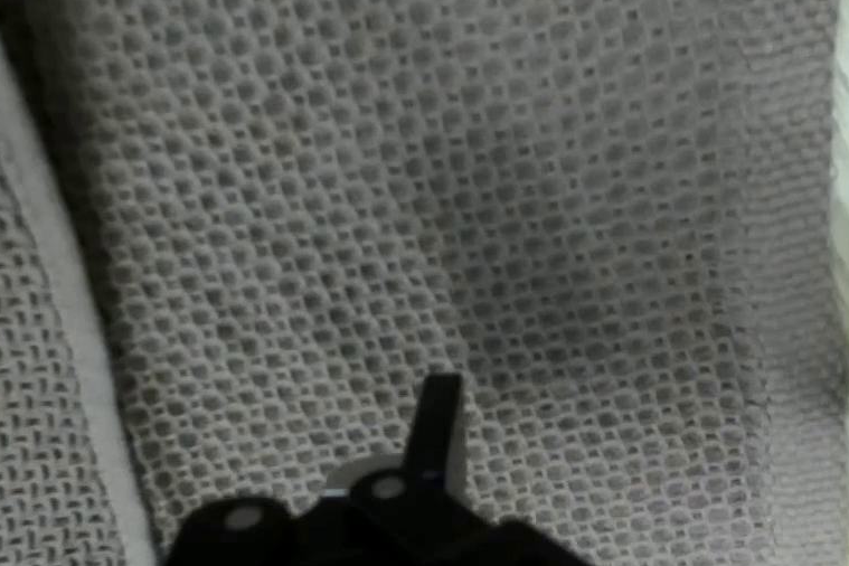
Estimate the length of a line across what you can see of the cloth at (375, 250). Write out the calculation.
Actual size ~ 14.8 cm
Endpoints: (84, 250), (828, 250)
Size in pixels = 828 - 84 = 744 px
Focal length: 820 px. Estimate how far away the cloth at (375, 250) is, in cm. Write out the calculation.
Depth = focal length * actual size / size in pixels = 820 * 14.8 / 744 = 16.3 cm
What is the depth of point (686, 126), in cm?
15.3
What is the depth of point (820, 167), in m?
0.15
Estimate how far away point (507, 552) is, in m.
0.09
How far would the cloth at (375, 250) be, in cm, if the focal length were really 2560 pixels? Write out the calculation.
Depth = focal length * actual size / size in pixels = 2560 * 14.8 / 744 = 50.9 cm
